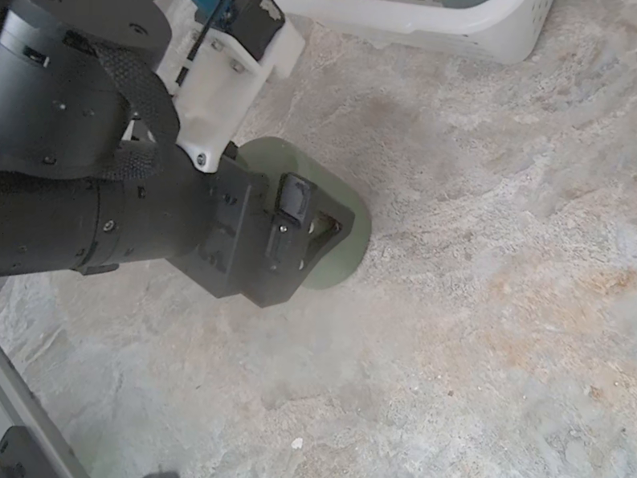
Q: What's the distance to point x=538, y=116 from the camera position? Round it. Spell it out.
A: Fourteen inches.
Q: Does point x=398, y=361 fall at a range of less than 27 inches from the camera? Answer yes or no.
A: Yes.
Q: Need the closer of point x=260, y=212 and point x=33, y=380 to the camera.
A: Point x=260, y=212.
Q: Looking at this photo, what's the depth of point x=610, y=121? Round it. Spell it out.
A: Twelve inches.
Q: Quick sanity check: point x=179, y=247 more than 17 inches out from the camera? Answer yes or no.
A: No.
